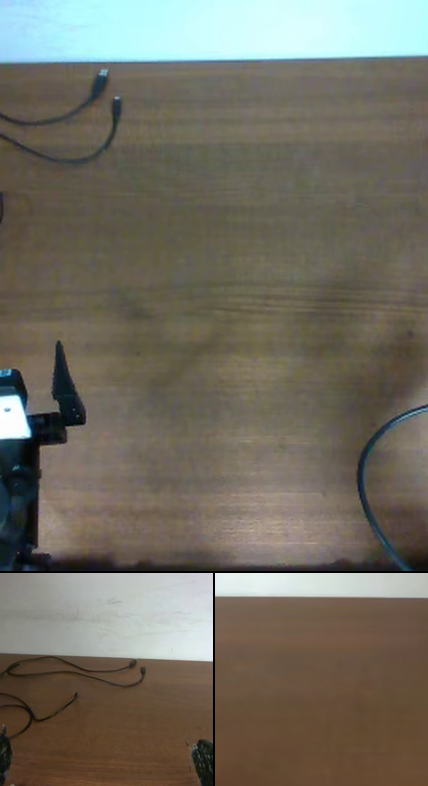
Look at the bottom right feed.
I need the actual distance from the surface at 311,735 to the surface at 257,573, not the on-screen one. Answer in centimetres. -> 33.9 cm
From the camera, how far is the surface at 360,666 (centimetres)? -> 45.3 cm
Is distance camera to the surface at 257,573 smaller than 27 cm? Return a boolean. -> false
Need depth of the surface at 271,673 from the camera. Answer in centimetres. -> 45.7 cm
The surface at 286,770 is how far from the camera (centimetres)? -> 33.6 cm
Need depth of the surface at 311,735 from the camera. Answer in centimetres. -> 36.9 cm
